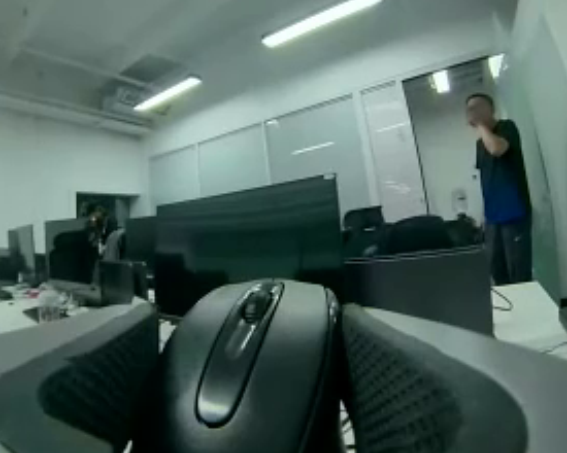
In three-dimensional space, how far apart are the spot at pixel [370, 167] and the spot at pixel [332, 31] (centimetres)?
182.7 centimetres or so.
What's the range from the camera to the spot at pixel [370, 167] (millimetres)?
3478 millimetres, roughly.
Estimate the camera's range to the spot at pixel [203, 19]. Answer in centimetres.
Its depth is about 341.3 centimetres.
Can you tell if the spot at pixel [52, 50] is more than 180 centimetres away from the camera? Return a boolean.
true
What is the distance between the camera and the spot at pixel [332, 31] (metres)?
I'd estimate 3.484 metres.
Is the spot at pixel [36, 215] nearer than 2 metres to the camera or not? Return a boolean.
false
